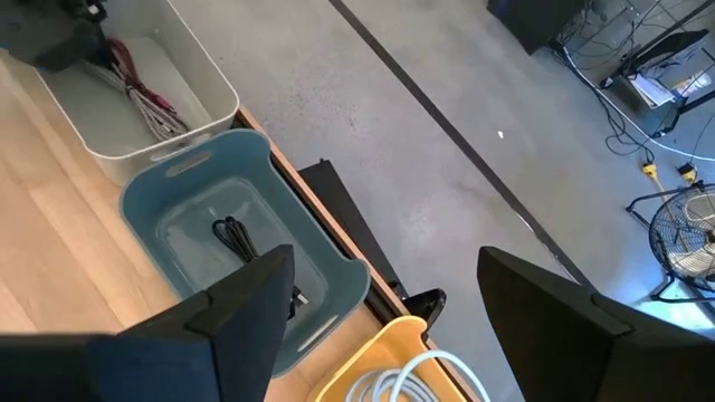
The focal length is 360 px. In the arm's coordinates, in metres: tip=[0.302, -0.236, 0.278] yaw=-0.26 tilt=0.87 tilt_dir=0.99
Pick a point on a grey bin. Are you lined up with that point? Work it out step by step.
Grey bin: pixel (217, 182)
Going straight down, the gripper lands at: (263, 340)
Error right in the image ≈ -0.068 m
Error up in the image ≈ 0.155 m
Image right, in the arm's axes = (cos(yaw), sin(yaw)) = (cos(-0.26), sin(-0.26)) = (0.966, -0.257)
Image up, in the arm's axes = (-sin(yaw), cos(yaw)) = (0.257, 0.966)
Move = error right × image right + error up × image up = -0.068 × (0.966, -0.257) + 0.155 × (0.257, 0.966) = (-0.026, 0.167) m
Target = tip + move = (0.302, -0.236) + (-0.026, 0.167) = (0.276, -0.069) m
Length of the move = √((-0.026)² + 0.167²) = 0.169 m
Lined up (within 0.02 m)? 0.169 ≥ 0.02, so no
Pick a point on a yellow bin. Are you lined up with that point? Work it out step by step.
Yellow bin: pixel (396, 345)
Going straight down, the gripper lands at: (263, 340)
Error right in the image ≈ 0.136 m
Error up in the image ≈ -0.002 m
Image right, in the arm's axes = (cos(yaw), sin(yaw)) = (cos(-0.26), sin(-0.26)) = (0.966, -0.257)
Image up, in the arm's axes = (-sin(yaw), cos(yaw)) = (0.257, 0.966)
Move = error right × image right + error up × image up = 0.136 × (0.966, -0.257) + (-0.002) × (0.257, 0.966) = (0.131, -0.037) m
Target = tip + move = (0.302, -0.236) + (0.131, -0.037) = (0.433, -0.273) m
Length of the move = √(0.131² + (-0.037)²) = 0.136 m
Lined up (within 0.02 m)? 0.136 ≥ 0.02, so no
